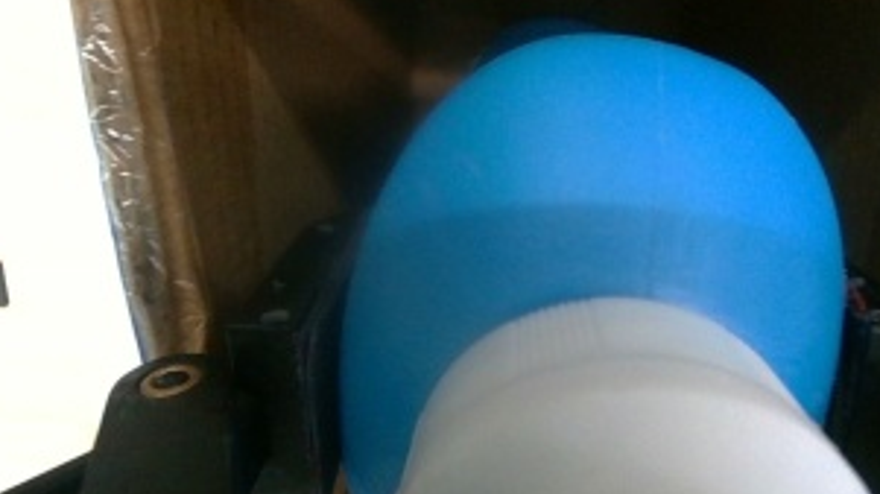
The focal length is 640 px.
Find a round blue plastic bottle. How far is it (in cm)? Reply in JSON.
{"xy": [606, 173], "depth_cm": 6.1}
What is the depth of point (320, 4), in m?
0.108
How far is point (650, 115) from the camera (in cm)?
6.2
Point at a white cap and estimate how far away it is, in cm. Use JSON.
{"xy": [603, 369], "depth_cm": 5.0}
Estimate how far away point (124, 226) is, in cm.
6.7
